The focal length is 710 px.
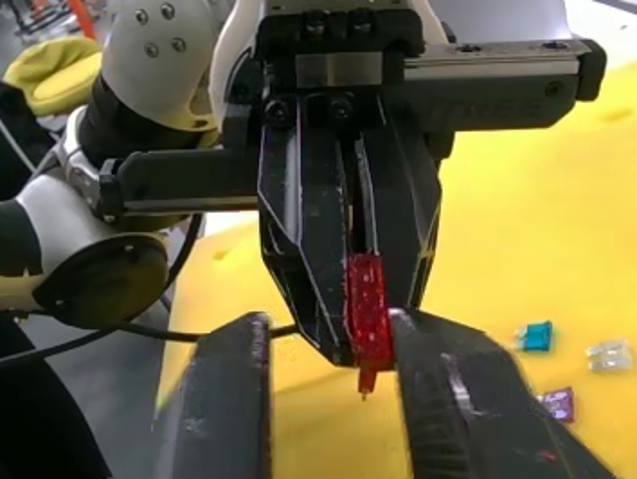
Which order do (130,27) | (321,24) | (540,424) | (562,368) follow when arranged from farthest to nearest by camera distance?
(562,368)
(130,27)
(321,24)
(540,424)

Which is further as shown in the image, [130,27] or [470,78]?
[130,27]

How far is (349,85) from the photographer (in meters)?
0.16

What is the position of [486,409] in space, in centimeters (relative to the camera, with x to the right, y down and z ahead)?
(1.7, 1.7, 7.0)

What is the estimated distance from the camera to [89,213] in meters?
0.33

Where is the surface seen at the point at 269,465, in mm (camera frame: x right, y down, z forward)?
(-5, 21, 65)

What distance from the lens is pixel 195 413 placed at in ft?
0.23

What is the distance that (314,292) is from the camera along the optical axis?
119 millimetres

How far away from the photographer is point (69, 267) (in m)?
0.32

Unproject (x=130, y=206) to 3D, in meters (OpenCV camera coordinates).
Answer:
(-0.047, -0.008, 0.171)

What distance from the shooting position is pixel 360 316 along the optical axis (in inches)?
4.23

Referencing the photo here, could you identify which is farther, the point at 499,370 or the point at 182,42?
the point at 182,42

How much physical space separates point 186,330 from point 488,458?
43.2 centimetres

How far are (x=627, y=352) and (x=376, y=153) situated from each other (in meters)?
0.24

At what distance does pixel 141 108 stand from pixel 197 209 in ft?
0.45

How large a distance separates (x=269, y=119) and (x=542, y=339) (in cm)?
24.1

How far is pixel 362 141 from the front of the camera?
153 millimetres

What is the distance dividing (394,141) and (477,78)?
0.098 feet

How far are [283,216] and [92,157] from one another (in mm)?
217

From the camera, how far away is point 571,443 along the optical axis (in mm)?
68

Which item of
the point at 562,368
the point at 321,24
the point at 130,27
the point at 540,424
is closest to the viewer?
the point at 540,424

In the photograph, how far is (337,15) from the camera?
0.16m

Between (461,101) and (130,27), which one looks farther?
(130,27)
